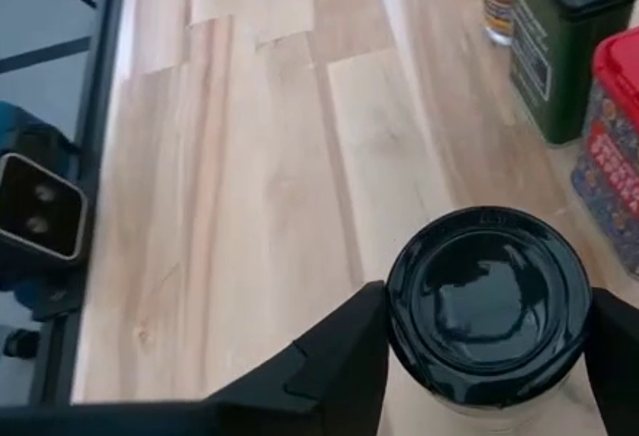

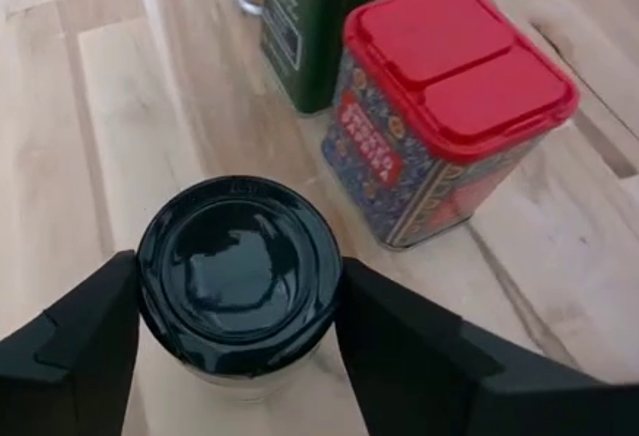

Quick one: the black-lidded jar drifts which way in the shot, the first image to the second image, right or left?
left
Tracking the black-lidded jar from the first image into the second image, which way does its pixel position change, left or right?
left
